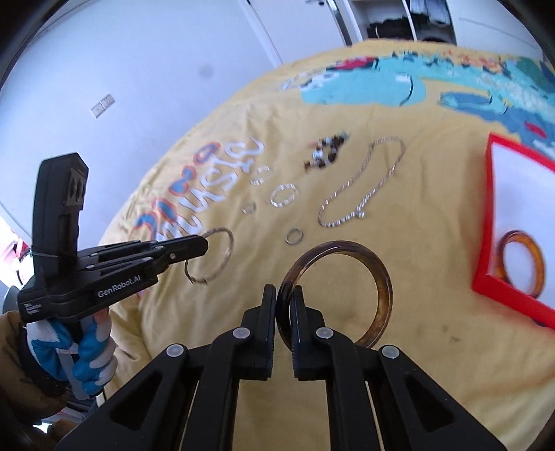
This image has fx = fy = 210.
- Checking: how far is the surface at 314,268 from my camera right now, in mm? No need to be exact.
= 208
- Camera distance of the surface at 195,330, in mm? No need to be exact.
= 214
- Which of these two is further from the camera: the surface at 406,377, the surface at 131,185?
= surface at 131,185
